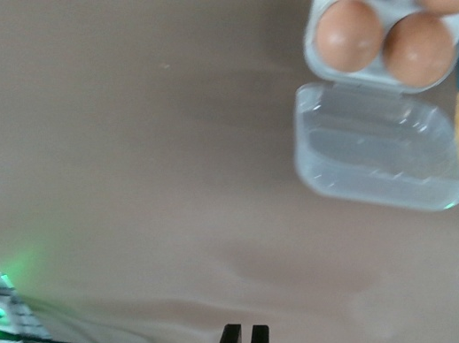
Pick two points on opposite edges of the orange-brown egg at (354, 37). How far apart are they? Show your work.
Real span ≈ 4.2 cm
Edge pixels: (318, 20), (379, 50)
Span in the image = sqrt((379 - 318)^2 + (50 - 20)^2) = 68 px
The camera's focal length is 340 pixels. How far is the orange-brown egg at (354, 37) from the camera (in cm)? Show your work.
Distance = focal length * real span / span in the image = 340 * 4.2 / 68 = 21.0 cm
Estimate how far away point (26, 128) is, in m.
0.314
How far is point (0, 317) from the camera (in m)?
0.544
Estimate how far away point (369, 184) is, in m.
0.173
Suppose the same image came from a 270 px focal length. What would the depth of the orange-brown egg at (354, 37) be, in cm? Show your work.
Distance = focal length * real span / span in the image = 270 * 4.2 / 68 = 16.7 cm
